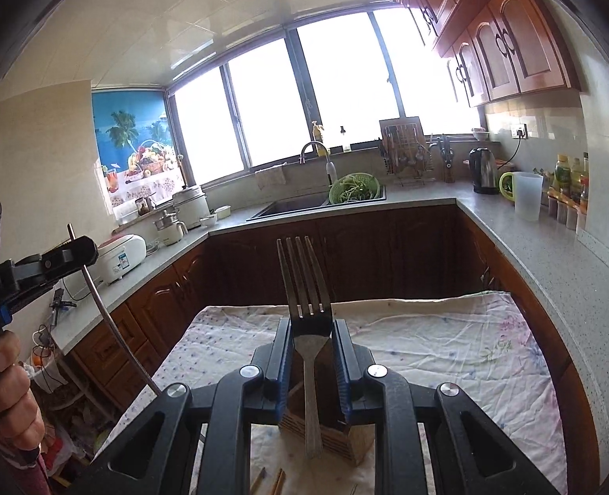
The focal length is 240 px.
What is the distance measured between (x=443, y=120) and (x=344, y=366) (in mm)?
1928

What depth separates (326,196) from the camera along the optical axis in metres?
1.614

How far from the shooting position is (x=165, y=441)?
0.040m

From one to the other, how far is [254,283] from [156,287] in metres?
0.641

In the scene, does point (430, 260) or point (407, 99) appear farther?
point (407, 99)

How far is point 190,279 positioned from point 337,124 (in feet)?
4.873

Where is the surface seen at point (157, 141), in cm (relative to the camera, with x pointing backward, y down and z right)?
(-181.4, -101.3, -137.0)

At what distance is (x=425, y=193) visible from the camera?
1129 millimetres

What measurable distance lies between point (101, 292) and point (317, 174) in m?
1.586

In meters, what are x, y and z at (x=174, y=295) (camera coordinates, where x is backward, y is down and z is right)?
(-1.175, 0.251, -0.714)

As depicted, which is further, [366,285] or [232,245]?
[232,245]

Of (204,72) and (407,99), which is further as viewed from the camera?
(204,72)

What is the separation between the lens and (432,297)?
1.205 meters

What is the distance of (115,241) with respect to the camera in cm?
105.0

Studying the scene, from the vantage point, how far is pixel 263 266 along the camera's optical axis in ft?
4.794

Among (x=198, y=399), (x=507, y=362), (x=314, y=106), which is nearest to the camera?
(x=198, y=399)

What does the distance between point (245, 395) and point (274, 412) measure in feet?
0.037

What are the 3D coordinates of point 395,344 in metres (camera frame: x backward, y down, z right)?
(-0.399, 0.177, 0.167)

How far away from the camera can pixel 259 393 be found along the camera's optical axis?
69 millimetres

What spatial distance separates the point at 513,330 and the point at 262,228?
1.245 meters

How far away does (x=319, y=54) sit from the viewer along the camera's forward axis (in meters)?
1.465

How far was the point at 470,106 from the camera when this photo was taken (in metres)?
0.987

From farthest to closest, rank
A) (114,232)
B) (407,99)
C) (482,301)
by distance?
(407,99) → (114,232) → (482,301)
